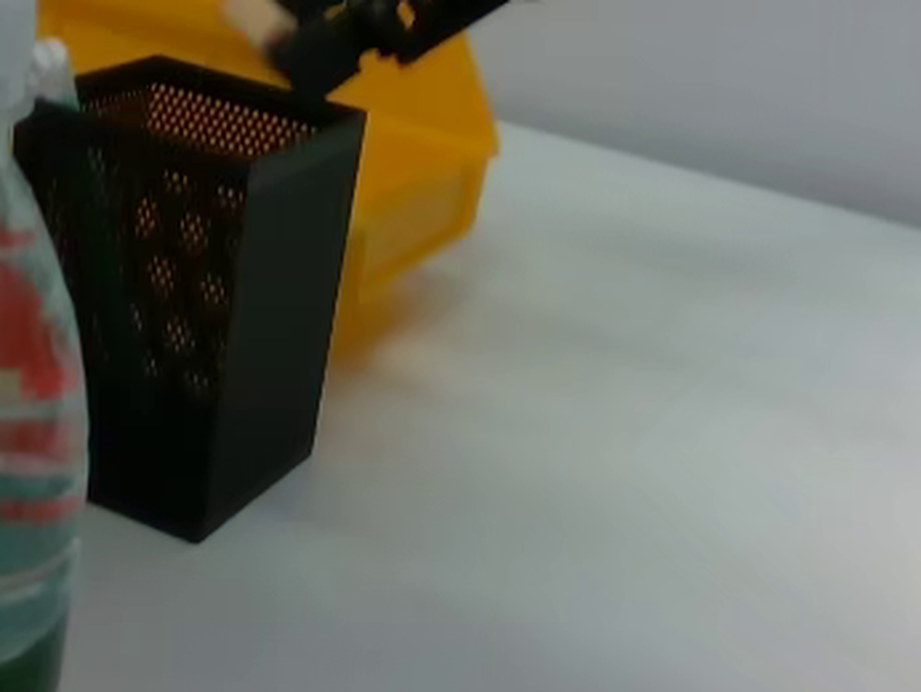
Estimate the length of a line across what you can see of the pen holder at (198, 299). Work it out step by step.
True span ≈ 13.3 cm
Edge pixels: (130, 516), (201, 66)
Span in the image = √((201 - 130)² + (516 - 66)²) = 456 px
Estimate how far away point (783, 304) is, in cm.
68.9
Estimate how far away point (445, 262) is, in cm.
68.2
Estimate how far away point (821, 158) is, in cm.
89.2
